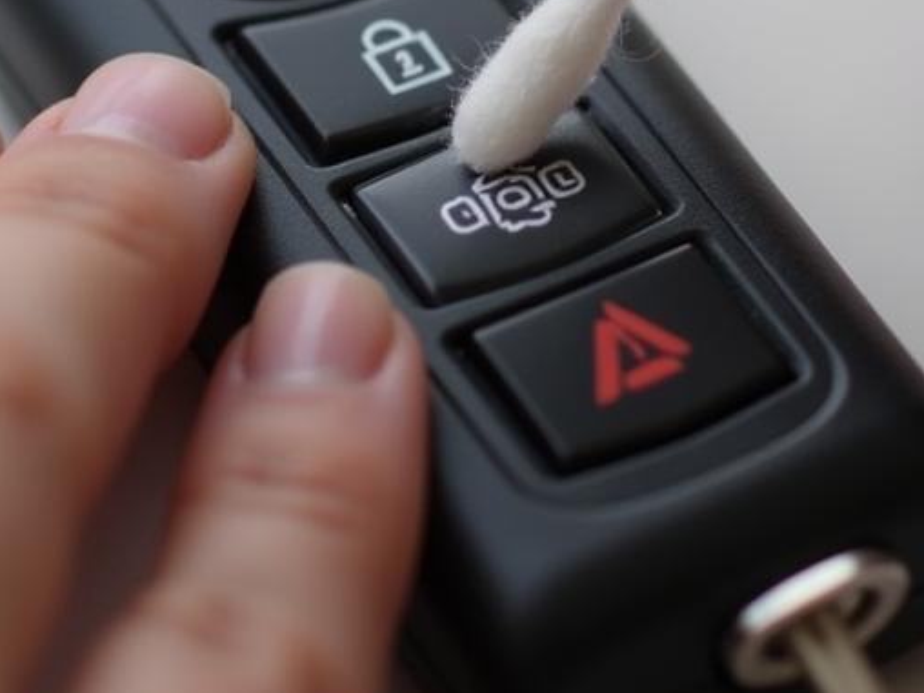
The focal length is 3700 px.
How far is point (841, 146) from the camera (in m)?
0.226
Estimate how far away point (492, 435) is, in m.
0.194
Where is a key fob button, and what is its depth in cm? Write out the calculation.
Pixel: (630, 359)
Edge pixels: (501, 386), (761, 333)
Apparent size = √((761 − 501)² + (386 − 333)²) = 265 px
Real size ≈ 1.4 cm
Distance from the camera = focal length × real size ÷ apparent size = 3700 × 1.4 ÷ 265 = 19.5 cm
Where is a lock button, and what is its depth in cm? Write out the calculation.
Pixel: (381, 57)
Edge pixels: (286, 100), (502, 4)
Apparent size = √((502 − 286)² + (100 − 4)²) = 236 px
Real size ≈ 1.4 cm
Distance from the camera = focal length × real size ÷ apparent size = 3700 × 1.4 ÷ 236 = 21.9 cm
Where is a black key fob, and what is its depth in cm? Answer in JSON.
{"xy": [517, 281], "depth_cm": 20.2}
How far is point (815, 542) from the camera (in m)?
0.190
